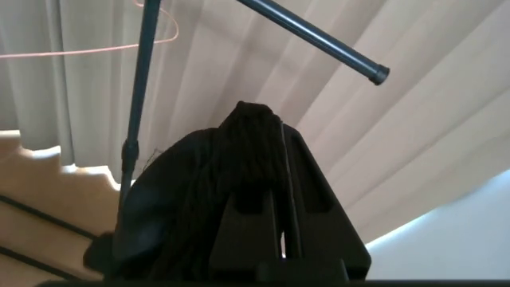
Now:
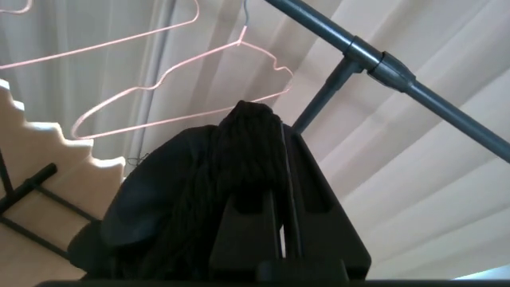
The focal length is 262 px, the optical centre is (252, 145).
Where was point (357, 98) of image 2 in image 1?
[263, 49]
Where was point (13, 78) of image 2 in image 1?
out of view
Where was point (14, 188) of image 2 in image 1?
out of view
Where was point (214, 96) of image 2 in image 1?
[126, 62]
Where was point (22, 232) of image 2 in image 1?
out of view
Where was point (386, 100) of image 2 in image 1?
[288, 47]
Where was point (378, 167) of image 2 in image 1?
[298, 120]
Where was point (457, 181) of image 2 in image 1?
[371, 126]
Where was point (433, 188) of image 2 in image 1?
[352, 137]
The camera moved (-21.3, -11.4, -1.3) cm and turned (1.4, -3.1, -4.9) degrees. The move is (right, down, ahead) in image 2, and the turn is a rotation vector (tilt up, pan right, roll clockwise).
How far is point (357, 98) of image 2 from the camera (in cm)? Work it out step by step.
In image 1: (263, 49)
Lens distortion: small
With the camera's turn undone = (263, 49) rotated by (-1.4, 3.1, 4.9) degrees = (285, 58)
Parallax in x = 285 − 357 = -72 px
Pixels from centre = 285 − 252 = 33 px
Depth = (focal length × move right − pixels from centre × move ahead) / parallax = (262 × (-21.3) − 33 × (-1.3)) / (-72) = (-5580.6 − (-42.9)) / (-72) = -5537.7 / (-72) = 76.9 cm
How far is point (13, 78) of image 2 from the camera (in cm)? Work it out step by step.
In image 1: out of view, so can't triangulate
Depth by eye ≈ 125.1 cm
